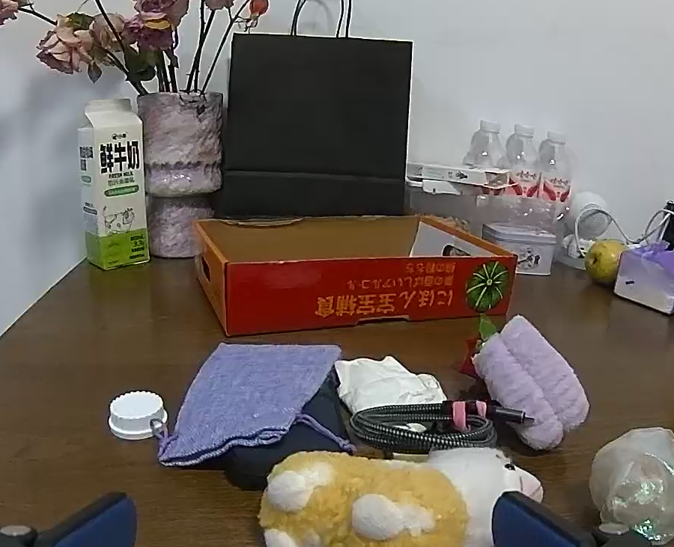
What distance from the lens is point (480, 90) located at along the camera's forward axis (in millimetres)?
879

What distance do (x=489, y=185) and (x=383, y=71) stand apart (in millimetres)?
219

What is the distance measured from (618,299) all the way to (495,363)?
1.527ft

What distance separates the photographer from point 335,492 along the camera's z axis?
0.755ft

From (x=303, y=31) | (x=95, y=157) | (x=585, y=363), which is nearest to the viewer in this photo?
(x=585, y=363)

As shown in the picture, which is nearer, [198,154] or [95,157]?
[95,157]

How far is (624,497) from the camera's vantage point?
0.828ft

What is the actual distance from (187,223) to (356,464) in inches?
23.83

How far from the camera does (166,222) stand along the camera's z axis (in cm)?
77.8

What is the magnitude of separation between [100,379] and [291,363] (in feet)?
0.544

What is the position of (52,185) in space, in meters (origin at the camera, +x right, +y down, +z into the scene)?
(-0.473, -0.162, 0.849)

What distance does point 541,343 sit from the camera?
0.374 meters

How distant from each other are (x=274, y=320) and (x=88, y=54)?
0.424 metres

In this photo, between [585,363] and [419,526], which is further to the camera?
[585,363]

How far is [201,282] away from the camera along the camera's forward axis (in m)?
0.643

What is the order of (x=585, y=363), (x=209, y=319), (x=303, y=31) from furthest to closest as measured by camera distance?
1. (x=303, y=31)
2. (x=209, y=319)
3. (x=585, y=363)

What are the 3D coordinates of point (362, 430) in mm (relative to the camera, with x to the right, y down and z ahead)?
(15, 89, 311)

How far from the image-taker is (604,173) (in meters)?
0.934

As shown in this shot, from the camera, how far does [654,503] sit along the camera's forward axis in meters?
0.248

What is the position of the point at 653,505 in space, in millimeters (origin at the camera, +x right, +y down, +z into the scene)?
(174, 118, 248)

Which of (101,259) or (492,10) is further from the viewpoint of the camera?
(492,10)

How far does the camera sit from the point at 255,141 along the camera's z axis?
76.4 centimetres

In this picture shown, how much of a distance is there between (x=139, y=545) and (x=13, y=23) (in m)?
0.887
